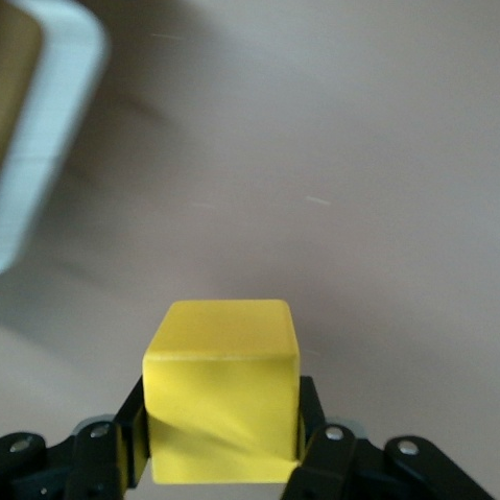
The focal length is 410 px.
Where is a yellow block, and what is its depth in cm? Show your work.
Position in the image: (222, 358)
Edge pixels: (145, 392), (298, 390)
Size in the image = sqrt((298 - 145)^2 + (392 - 390)^2) = 153 px
True size ≈ 4.8 cm
Distance = focal length * true size / size in the image = 410 * 4.8 / 153 = 12.9 cm
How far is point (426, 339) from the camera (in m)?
0.39
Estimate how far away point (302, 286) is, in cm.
38.6
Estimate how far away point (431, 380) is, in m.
0.40
